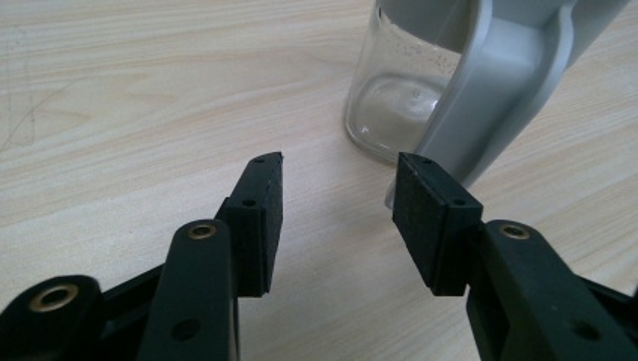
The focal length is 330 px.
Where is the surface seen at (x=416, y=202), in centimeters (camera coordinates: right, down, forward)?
(2.7, 0.6, 9.2)

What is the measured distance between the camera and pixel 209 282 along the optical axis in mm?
58

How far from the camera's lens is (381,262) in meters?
0.137

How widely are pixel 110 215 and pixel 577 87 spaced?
28.3 centimetres

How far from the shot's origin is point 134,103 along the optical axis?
16.5 cm

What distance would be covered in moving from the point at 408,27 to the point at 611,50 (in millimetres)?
243

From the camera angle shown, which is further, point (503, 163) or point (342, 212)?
point (503, 163)

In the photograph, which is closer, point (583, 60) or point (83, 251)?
point (83, 251)

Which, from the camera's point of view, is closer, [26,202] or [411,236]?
[411,236]

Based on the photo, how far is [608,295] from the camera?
64 millimetres

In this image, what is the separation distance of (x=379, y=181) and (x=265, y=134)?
0.061 metres

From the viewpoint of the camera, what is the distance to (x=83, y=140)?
5.91 inches

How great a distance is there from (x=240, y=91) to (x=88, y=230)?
0.098 m

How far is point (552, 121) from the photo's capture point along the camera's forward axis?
197 millimetres

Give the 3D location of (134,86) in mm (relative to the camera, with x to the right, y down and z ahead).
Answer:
(-97, -50, 171)

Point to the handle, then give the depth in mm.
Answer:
[497, 97], 88 mm

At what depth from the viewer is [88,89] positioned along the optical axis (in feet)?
0.544

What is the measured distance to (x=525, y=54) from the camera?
0.083 metres
